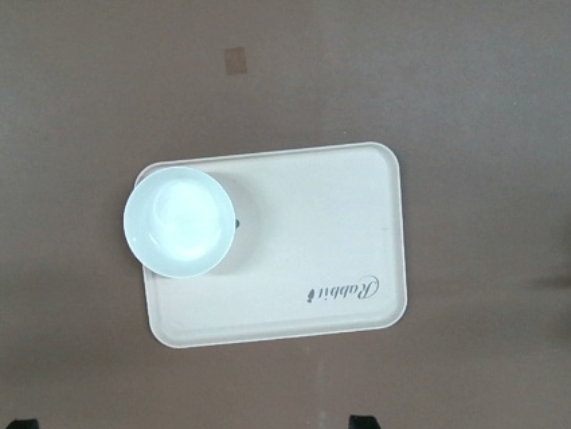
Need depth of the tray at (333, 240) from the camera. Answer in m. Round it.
0.61 m

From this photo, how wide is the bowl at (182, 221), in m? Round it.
0.12 m

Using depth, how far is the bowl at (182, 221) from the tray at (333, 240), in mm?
179 mm

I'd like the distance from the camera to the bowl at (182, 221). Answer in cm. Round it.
59 cm

